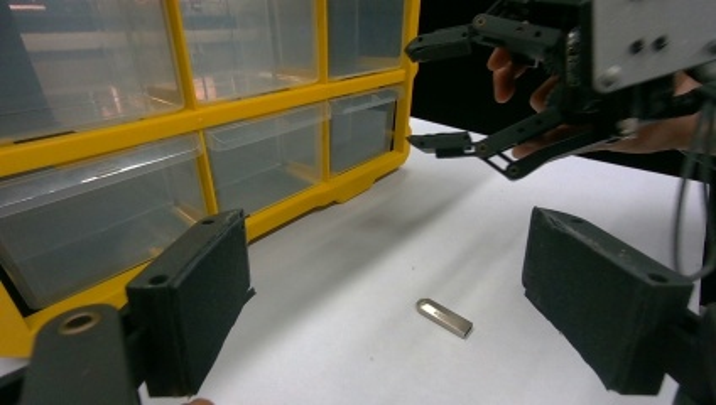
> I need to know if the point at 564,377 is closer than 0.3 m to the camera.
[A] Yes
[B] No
A
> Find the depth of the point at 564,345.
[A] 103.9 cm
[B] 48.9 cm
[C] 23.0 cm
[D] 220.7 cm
C
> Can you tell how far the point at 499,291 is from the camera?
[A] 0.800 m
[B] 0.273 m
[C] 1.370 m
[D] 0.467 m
B
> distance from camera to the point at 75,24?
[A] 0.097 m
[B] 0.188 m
B
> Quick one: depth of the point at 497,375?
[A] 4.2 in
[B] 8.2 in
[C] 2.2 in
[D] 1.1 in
B
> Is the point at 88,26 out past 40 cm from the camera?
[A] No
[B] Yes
A
